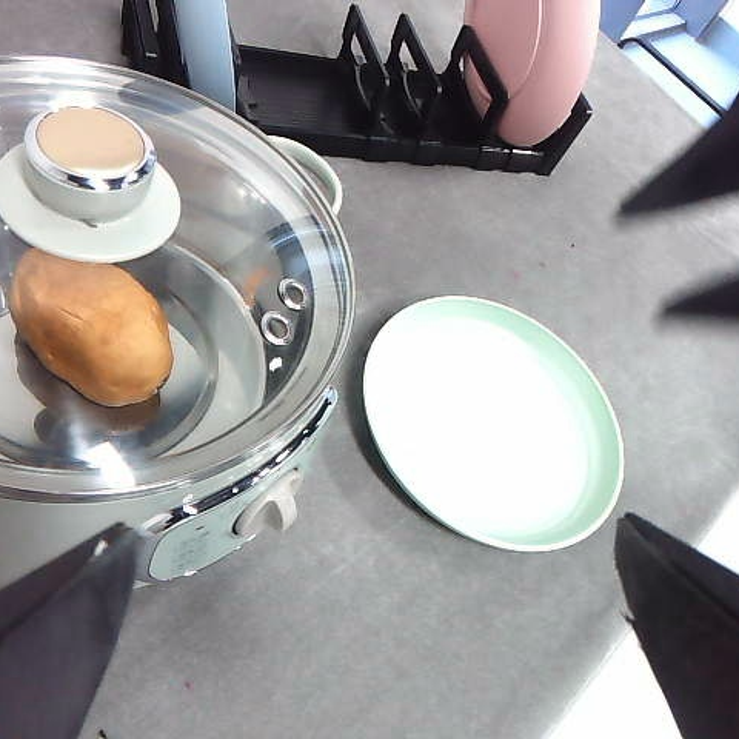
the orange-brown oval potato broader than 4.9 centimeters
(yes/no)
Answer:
yes
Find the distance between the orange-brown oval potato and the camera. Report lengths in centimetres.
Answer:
33.3 centimeters
